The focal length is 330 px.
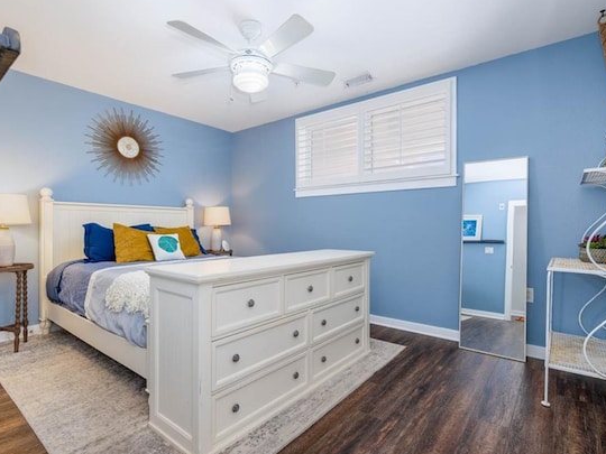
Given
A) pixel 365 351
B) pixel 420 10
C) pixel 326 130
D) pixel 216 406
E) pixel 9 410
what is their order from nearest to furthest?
pixel 216 406 → pixel 9 410 → pixel 420 10 → pixel 365 351 → pixel 326 130

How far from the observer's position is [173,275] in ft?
5.14

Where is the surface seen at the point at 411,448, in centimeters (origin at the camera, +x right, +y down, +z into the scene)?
(53, 108, 164)

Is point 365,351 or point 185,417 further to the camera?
point 365,351

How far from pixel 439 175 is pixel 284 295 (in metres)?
2.10

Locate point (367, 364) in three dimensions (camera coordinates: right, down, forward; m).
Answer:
(0.49, 1.06, 2.56)

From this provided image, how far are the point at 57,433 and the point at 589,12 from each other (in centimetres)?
414

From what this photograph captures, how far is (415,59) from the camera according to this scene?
9.63 ft

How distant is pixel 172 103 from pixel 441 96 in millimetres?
2983

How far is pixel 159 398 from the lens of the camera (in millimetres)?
1724

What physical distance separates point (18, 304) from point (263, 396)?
2.52 m

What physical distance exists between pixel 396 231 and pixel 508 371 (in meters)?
1.54

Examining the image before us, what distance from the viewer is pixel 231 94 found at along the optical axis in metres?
3.67

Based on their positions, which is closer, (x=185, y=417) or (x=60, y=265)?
(x=185, y=417)

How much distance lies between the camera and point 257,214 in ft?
15.8

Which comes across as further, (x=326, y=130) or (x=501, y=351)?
(x=326, y=130)

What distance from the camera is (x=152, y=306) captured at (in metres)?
1.73

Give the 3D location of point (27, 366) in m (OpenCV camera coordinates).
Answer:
(-2.08, 1.05, 2.47)

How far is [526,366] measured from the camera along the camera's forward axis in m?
2.59

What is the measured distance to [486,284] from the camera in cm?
297

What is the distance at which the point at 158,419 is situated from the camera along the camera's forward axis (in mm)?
1725

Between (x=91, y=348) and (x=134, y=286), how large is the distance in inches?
48.5

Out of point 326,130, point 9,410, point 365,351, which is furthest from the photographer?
point 326,130
